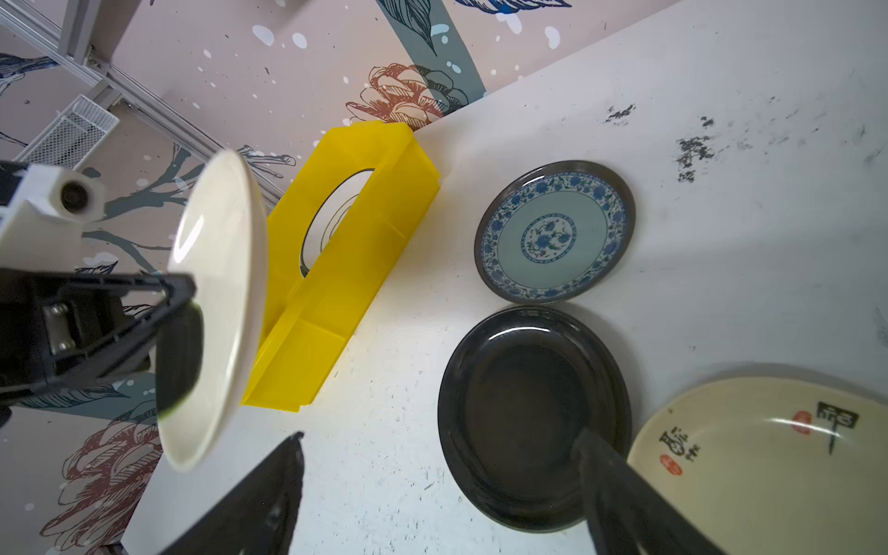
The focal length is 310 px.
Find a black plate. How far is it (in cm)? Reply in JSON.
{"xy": [523, 413], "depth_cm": 25.0}
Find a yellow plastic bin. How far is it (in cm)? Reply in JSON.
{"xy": [346, 268], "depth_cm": 37.7}
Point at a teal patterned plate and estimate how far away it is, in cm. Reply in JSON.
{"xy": [552, 231], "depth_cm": 31.1}
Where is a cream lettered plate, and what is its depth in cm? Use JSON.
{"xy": [769, 465], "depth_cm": 17.1}
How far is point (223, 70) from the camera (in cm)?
57.6
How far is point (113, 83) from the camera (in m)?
0.60
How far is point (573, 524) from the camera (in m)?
0.19
